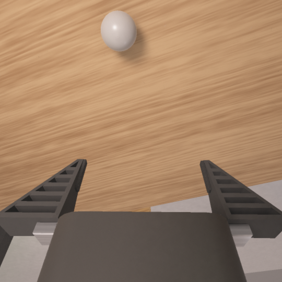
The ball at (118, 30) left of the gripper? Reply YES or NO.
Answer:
YES
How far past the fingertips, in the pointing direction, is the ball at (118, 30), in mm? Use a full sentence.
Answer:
In the pointing direction, the distance still to close between the jaws and the ball at (118, 30) is 236 mm.
